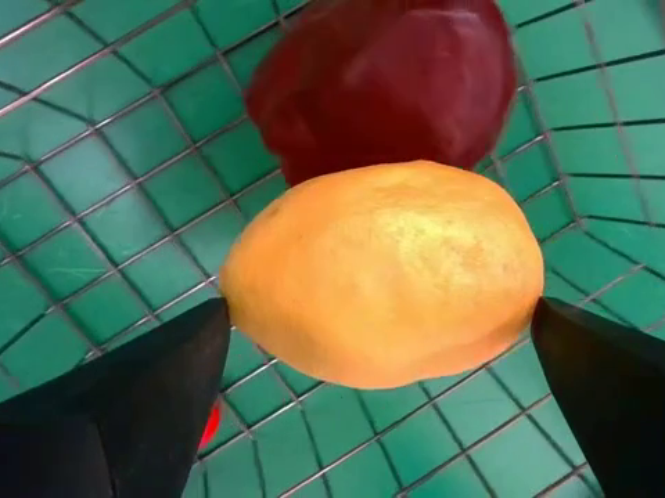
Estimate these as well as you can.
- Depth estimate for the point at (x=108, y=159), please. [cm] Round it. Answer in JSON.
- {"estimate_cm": 18}
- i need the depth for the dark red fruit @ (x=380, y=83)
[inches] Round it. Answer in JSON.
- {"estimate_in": 5}
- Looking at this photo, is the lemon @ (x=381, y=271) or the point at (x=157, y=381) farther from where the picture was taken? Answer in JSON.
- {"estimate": "lemon @ (x=381, y=271)"}
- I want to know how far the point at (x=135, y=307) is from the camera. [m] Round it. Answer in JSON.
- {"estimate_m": 0.20}
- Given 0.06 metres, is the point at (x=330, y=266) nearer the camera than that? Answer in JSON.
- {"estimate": false}
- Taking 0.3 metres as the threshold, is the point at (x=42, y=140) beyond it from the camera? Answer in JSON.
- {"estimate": false}
